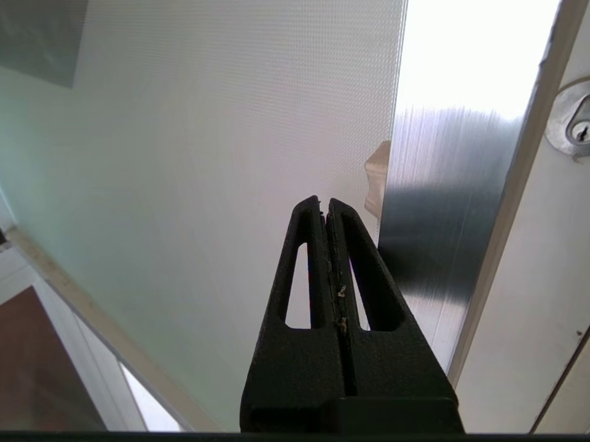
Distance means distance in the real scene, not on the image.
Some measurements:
Q1. The spot at column 88, row 391 is how far from the spot at column 1, row 219?
A1. Around 391 mm, point to point.

Q2. whether the spot at column 1, row 219 is farther from the viewer than the spot at column 88, row 391
Return a boolean.
A2. False

Q3. Compute the depth of the spot at column 21, row 260 in camera coordinates.
A3. I'd say 588 mm.

